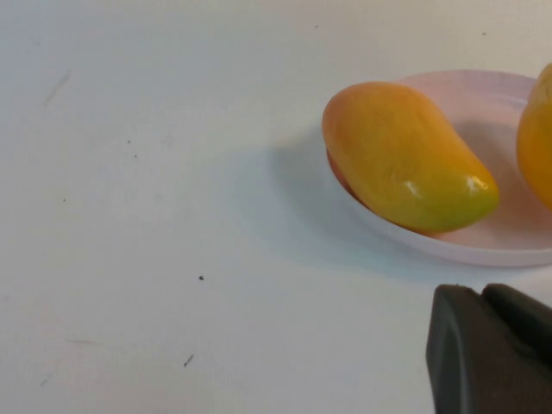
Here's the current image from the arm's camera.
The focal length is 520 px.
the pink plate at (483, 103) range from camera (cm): 38.2
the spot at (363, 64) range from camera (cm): 45.7
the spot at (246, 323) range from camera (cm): 26.4
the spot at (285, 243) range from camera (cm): 30.4
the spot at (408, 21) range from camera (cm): 51.4
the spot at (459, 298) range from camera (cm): 10.3
